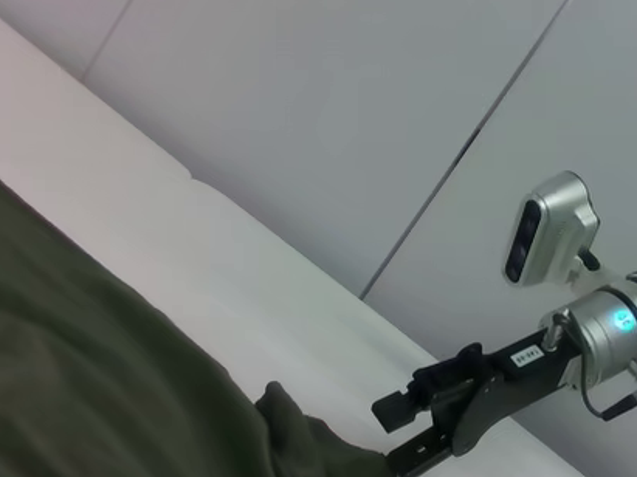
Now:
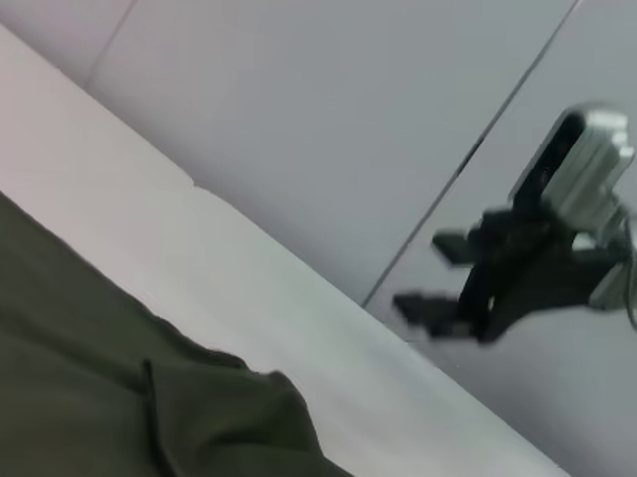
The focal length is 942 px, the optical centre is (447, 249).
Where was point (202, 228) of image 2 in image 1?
[199, 219]
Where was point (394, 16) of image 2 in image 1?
[391, 9]
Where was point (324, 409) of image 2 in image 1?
[321, 395]
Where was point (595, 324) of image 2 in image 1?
hidden
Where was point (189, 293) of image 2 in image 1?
[186, 280]
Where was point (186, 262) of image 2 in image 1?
[183, 251]
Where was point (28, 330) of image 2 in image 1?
[23, 309]
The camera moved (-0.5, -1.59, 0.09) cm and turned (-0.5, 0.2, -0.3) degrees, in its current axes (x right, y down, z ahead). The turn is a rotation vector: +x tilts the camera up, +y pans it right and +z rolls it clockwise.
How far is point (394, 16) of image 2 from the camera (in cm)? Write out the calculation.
In image 1: (391, 9)
Lens distortion: small
Corrected for the turn = (391, 9) rotated by (0.5, -0.2, 0.3) degrees = (389, 0)
Shift in y = 0 − 16 = -16 px
Pixels from centre = 0 − 249 = -249 px
Depth = (focal length × move down − pixels from centre × move ahead) ÷ shift = (942 × (-1.59) − (-249) × 0.09) ÷ (-16) = (-1497.78 − (-22.41)) ÷ (-16) = -1475.37 ÷ (-16) = 92.2 cm
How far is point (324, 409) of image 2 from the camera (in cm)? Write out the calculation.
In image 1: (321, 395)
Lens distortion: small
Corrected for the turn = (321, 395) rotated by (0.5, -0.2, 0.3) degrees = (317, 386)
Shift in y = 386 − 409 = -23 px
Pixels from centre = 386 − 249 = 137 px
Depth = (focal length × move down − pixels from centre × move ahead) ÷ shift = (942 × (-1.59) − 137 × 0.09) ÷ (-23) = (-1497.78 − 12.33) ÷ (-23) = -1510.11 ÷ (-23) = 65.7 cm
